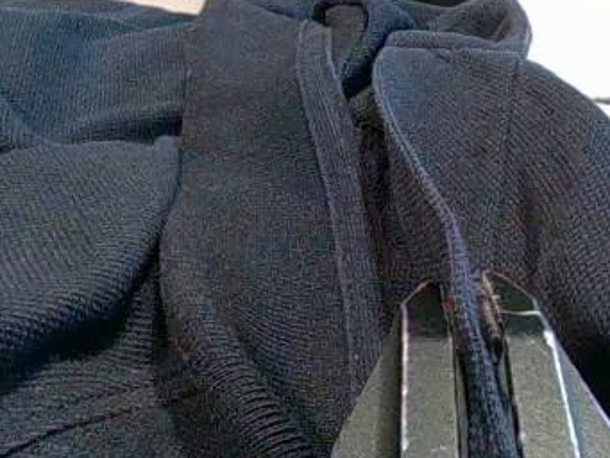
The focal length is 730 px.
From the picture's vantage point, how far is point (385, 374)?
0.081 meters

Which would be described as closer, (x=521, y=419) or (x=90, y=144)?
(x=521, y=419)

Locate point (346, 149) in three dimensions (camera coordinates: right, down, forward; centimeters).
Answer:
(0.8, -1.5, 13.5)

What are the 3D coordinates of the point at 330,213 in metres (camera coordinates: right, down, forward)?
(0.005, -0.003, 0.124)

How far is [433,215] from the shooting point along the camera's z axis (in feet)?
0.357

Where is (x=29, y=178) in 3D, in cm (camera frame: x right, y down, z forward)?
(-4.8, -0.9, 13.9)

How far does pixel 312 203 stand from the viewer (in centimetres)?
12.7

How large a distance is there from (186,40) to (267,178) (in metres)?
0.074

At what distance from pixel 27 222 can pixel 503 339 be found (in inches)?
3.22

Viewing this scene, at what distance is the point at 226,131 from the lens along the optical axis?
0.148 metres

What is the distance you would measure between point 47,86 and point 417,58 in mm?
84

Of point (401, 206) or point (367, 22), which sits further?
point (367, 22)

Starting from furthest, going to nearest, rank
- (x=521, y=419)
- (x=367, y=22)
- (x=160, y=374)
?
(x=367, y=22), (x=160, y=374), (x=521, y=419)

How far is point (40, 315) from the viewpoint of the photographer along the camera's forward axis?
0.359 feet

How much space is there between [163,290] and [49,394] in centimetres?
2.1

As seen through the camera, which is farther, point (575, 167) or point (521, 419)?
point (575, 167)

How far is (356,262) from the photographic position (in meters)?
0.114

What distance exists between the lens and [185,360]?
109mm

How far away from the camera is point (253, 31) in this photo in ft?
0.575

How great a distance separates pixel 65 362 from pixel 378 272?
0.153ft

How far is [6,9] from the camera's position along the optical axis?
0.605ft

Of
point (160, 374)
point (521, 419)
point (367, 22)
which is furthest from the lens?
point (367, 22)
